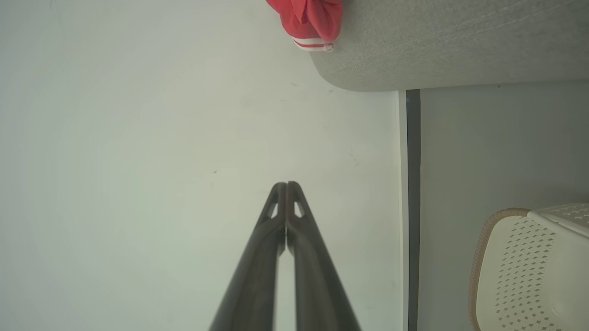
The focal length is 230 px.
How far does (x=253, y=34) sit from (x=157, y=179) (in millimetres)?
337

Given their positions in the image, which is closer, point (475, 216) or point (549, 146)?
point (549, 146)

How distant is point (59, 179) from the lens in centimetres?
43.3

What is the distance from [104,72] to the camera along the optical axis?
1.293ft

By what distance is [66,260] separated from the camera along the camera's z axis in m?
0.47

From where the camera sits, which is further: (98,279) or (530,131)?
(98,279)

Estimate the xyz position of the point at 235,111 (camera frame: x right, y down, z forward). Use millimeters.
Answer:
(-117, -140, 443)

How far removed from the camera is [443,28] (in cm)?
13.2

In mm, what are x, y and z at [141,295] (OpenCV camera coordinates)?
(-337, 248, 486)

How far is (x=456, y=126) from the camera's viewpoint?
0.49 metres

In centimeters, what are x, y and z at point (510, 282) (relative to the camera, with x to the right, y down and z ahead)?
(37.1, 17.1, 37.3)

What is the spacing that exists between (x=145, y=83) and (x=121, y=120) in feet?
0.27

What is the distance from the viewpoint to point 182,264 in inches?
18.98

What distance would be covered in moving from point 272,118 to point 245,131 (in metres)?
0.06

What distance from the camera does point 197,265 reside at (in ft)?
1.61

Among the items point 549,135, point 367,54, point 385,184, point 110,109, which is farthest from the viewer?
point 385,184

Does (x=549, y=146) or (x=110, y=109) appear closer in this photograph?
(x=549, y=146)

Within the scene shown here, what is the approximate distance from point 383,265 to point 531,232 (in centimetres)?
31.3

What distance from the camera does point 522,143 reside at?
0.36 meters

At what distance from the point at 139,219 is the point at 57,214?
0.18 meters

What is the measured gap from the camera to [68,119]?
408mm

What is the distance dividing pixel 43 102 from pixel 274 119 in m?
0.43

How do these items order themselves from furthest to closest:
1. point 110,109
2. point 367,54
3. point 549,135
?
point 110,109 > point 549,135 > point 367,54
